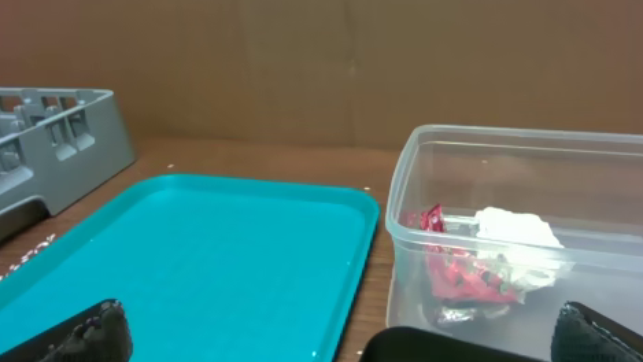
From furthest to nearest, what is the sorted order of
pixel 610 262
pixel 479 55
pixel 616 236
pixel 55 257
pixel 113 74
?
1. pixel 113 74
2. pixel 479 55
3. pixel 55 257
4. pixel 616 236
5. pixel 610 262

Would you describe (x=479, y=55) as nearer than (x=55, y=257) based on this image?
No

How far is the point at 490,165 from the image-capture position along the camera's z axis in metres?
0.408

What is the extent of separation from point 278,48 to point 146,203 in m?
0.267

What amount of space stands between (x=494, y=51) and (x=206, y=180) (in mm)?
384

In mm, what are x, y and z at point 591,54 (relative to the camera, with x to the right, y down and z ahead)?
(315, -148, 497)

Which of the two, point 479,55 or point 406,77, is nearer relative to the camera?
point 479,55

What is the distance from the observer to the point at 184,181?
0.553 meters

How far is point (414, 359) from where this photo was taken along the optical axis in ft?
0.925

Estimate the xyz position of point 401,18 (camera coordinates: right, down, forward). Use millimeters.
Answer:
(99, -203, 542)

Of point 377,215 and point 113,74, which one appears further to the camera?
point 113,74

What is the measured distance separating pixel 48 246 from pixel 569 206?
51.9 centimetres

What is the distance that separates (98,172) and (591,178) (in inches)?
22.08

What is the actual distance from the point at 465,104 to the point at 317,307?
0.348 meters

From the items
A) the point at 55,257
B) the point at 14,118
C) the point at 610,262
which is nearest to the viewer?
the point at 610,262

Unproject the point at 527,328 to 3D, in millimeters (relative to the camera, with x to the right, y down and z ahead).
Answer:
(129, 92, 277)

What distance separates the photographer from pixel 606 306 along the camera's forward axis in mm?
251

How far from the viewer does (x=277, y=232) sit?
45.7 cm

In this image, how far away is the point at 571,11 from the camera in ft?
1.584

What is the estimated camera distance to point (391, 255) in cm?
40.9

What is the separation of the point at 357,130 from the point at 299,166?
0.339ft

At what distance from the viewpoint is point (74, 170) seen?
54.6cm

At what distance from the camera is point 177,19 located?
63.4 centimetres
